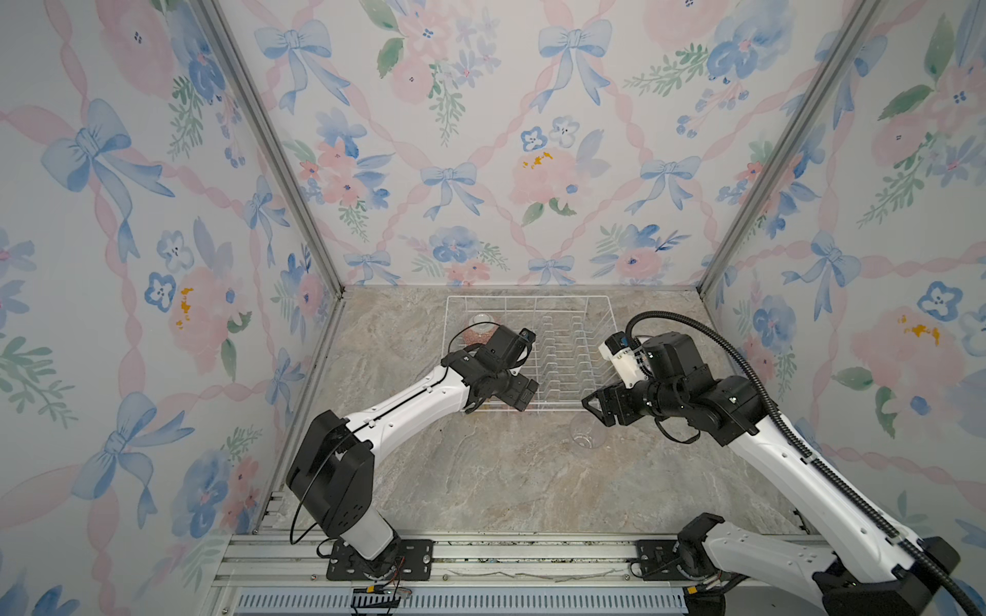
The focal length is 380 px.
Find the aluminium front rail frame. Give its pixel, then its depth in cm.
(467, 578), 74.1 cm
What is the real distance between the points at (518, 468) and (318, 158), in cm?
88.2
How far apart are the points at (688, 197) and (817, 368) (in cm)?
51.0
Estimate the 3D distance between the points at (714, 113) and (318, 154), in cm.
92.5
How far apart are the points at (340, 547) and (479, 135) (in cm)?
94.4
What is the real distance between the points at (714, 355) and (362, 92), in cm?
110.3
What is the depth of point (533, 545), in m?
0.789
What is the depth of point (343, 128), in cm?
88.6
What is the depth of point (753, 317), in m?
1.043
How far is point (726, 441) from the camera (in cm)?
49.2
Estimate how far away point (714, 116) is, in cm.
86.4
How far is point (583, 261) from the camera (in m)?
1.190
